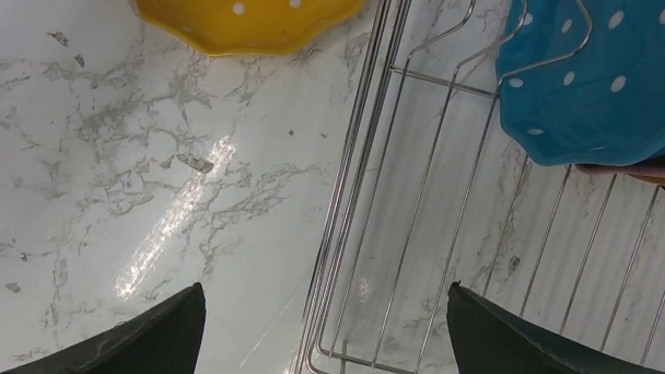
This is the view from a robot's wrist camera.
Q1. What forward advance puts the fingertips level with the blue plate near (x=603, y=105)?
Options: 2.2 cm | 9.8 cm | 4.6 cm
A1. 9.8 cm

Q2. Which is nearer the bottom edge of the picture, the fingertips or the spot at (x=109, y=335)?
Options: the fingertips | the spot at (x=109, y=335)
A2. the spot at (x=109, y=335)

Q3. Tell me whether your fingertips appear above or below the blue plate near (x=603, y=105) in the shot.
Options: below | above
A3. below

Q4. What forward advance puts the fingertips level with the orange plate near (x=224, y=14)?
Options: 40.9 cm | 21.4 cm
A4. 21.4 cm

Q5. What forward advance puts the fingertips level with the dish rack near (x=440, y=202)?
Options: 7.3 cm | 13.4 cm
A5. 13.4 cm

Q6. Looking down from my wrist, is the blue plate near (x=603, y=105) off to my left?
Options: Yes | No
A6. No

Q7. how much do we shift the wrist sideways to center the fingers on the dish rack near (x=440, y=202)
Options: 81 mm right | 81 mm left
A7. 81 mm right

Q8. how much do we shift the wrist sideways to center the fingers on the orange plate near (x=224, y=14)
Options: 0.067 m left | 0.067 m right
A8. 0.067 m left

